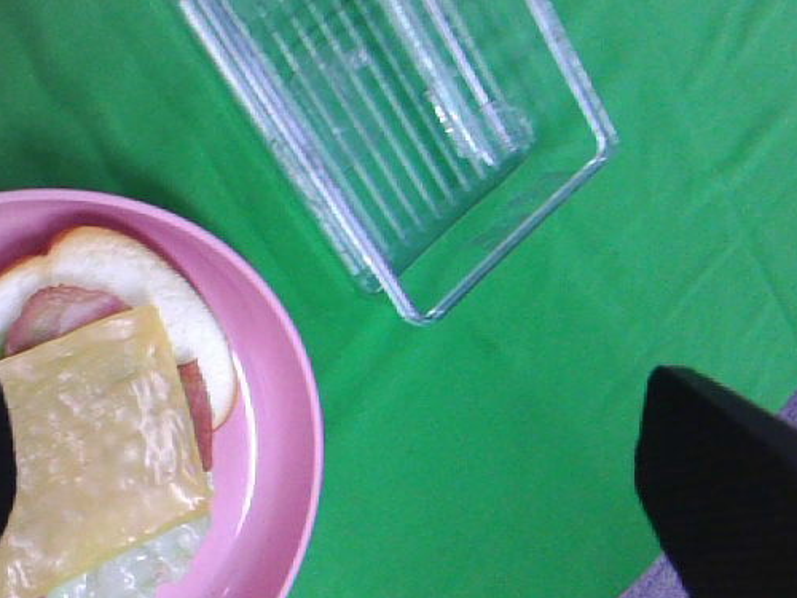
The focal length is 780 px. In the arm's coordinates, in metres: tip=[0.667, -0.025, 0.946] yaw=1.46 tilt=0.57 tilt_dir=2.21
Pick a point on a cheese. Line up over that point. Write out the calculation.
Cheese: pixel (98, 439)
Spot straight below the gripper: (104, 314)
Gap right in the picture ~ -0.001 m
Gap up in the picture ~ -0.043 m
Picture right, in the arm's axes = (cos(yaw), sin(yaw)) = (cos(1.46), sin(1.46)) = (0.111, 0.994)
Picture up, in the arm's axes = (-sin(yaw), cos(yaw)) = (-0.994, 0.111)
Move = gap right * picture right + gap up * picture up = -0.001 * (0.111, 0.994) + (-0.043) * (-0.994, 0.111) = (0.043, -0.006) m
Target = tip + move = (0.667, -0.025) + (0.043, -0.006) = (0.710, -0.031) m
Length of the move = sqrt(0.043**2 + (-0.006)**2) = 0.043 m
Already lined up (within 0.02 m)? 0.043 >= 0.02, so no
